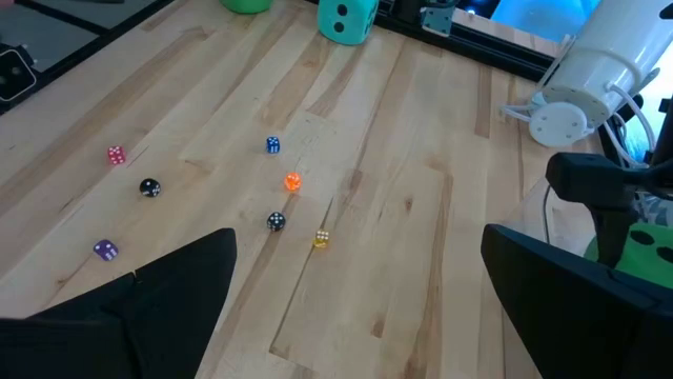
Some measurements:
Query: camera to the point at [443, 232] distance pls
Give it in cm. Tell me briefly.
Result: Somewhere near 37.9 cm.
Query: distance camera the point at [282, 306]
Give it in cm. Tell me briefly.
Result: About 30.0 cm.
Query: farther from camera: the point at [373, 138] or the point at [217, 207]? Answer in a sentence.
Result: The point at [373, 138], it's more distant.
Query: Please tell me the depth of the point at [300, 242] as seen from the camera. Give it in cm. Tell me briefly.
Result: 34.0 cm from the camera.
